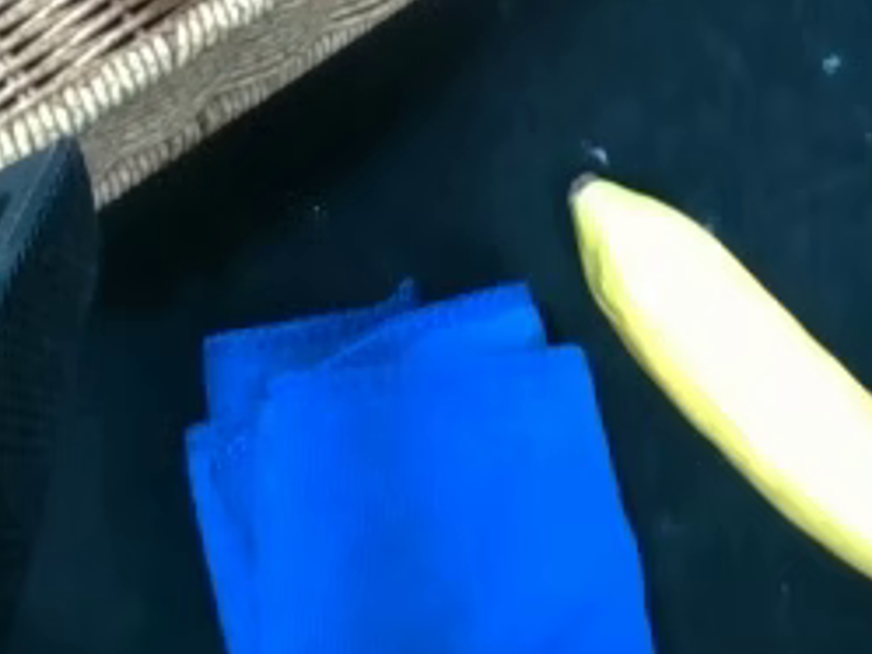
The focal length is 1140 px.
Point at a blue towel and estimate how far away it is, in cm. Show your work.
Pixel: (414, 522)
Opposite edges: (220, 603), (627, 531)
Size in the image = √((627 − 220)² + (603 − 531)²) = 413 px
Actual size ≈ 9.0 cm
Distance from the camera = focal length × actual size / size in the image = 1140 × 9.0 / 413 = 24.8 cm
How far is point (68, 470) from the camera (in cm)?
25.9
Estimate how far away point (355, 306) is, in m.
0.280
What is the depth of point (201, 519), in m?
0.250
